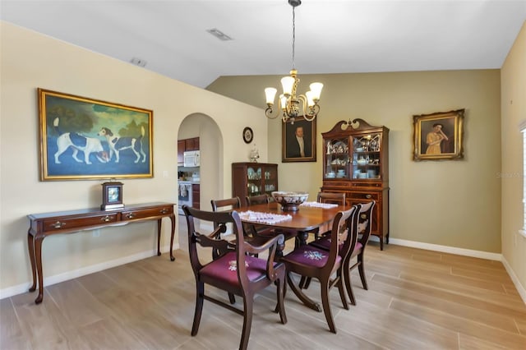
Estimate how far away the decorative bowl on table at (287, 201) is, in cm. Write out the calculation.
Edges: (271, 194), (308, 196)
Real size ≈ 36.4 cm
Size in pixels = √((308 − 271)² + (196 − 194)²) = 37 px
Focal length ≈ 250 px
Distance = focal length × real size ÷ size in pixels = 250 × 36.4 ÷ 37 = 245.9 cm
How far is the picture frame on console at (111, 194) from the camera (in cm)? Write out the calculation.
Edges: (112, 181), (112, 210)
Real size ≈ 32.1 cm
Size in pixels = 210 − 181 = 29 px
Distance = focal length × real size ÷ size in pixels = 250 × 32.1 ÷ 29 = 276.7 cm
